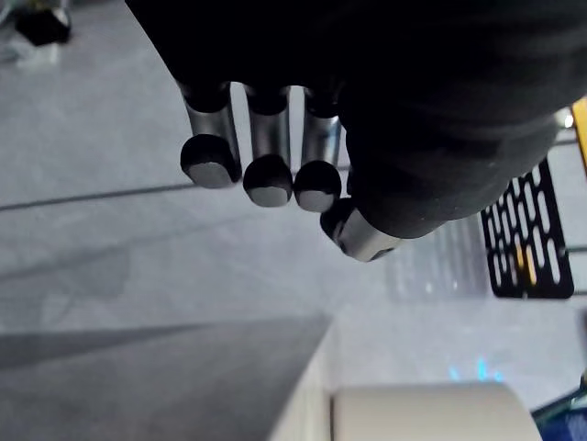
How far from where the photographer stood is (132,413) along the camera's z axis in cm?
32.1

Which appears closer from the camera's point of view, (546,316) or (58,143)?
(546,316)

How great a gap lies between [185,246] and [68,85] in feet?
1.245

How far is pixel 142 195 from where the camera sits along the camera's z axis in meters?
0.393

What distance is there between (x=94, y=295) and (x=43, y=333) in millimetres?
83

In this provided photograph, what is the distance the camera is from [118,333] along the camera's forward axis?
0.347m

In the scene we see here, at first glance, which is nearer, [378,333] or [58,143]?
[378,333]

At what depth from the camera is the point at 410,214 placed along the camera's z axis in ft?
0.227

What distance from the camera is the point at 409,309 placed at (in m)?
0.310

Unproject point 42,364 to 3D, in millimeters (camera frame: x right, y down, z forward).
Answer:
(-333, 172, 351)

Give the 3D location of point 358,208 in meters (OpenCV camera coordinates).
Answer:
(0.018, -0.007, 0.086)

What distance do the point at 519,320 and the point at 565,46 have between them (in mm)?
344

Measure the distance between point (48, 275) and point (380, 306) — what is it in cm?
44.7

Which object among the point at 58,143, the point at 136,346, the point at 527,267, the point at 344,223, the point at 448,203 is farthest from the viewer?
the point at 58,143

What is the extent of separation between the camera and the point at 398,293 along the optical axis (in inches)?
12.42

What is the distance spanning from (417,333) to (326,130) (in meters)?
0.276

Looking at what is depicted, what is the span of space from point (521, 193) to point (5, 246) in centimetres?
66.8

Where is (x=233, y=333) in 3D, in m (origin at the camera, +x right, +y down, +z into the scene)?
(-0.081, 0.123, 0.328)

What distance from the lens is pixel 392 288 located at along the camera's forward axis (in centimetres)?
31.8

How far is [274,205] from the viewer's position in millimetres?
117

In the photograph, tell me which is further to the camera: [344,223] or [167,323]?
[167,323]

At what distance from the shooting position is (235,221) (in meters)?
0.364

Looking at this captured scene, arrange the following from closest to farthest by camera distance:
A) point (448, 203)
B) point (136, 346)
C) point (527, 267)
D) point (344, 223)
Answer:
point (448, 203), point (344, 223), point (527, 267), point (136, 346)
